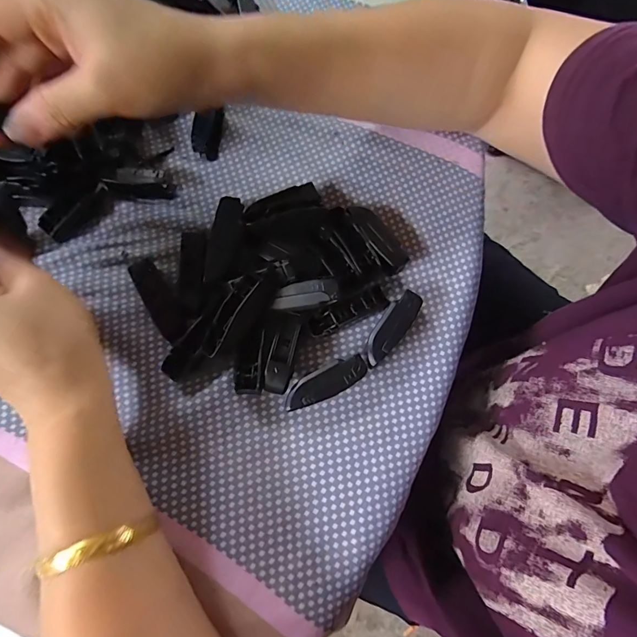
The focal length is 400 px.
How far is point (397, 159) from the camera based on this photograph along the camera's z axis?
0.31 metres

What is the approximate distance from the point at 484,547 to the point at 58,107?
31.7cm

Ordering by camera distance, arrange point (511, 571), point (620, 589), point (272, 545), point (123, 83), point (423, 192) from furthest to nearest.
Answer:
point (423, 192) > point (272, 545) > point (511, 571) > point (123, 83) > point (620, 589)

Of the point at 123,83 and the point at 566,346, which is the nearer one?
the point at 123,83

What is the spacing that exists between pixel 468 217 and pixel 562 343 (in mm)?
107

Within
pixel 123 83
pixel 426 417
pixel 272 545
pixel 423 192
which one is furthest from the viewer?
pixel 423 192

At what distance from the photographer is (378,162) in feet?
1.00

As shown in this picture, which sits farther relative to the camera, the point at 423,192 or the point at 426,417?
the point at 423,192

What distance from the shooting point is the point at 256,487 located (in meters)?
0.24

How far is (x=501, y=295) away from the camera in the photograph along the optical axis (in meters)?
0.49

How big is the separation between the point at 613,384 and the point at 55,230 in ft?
1.16

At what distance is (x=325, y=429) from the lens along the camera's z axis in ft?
0.83

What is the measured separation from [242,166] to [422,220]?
140 mm

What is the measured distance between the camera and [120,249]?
274mm

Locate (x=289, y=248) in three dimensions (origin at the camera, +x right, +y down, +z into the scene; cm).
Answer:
(-2.0, -4.7, 26.8)

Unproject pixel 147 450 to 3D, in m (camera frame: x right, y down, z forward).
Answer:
(-0.103, 0.079, 0.243)

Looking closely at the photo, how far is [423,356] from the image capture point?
268mm

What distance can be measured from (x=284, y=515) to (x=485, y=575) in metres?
0.11

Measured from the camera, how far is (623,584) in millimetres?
165

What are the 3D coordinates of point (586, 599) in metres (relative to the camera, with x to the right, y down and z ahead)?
(0.107, 0.113, 0.167)

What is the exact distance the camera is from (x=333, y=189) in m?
0.30

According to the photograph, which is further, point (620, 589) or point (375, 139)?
point (375, 139)

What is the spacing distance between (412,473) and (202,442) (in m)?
0.13
